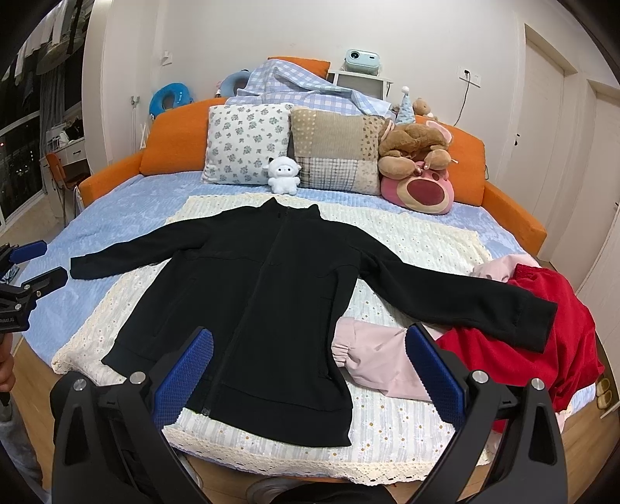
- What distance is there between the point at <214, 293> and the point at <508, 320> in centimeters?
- 56.1 cm.
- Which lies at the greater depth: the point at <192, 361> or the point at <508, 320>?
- The point at <508, 320>.
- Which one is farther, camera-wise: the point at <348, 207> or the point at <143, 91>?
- The point at <143, 91>.
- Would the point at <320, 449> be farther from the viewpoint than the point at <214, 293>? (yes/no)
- No.
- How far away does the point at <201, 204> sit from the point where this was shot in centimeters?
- 82.4 cm.
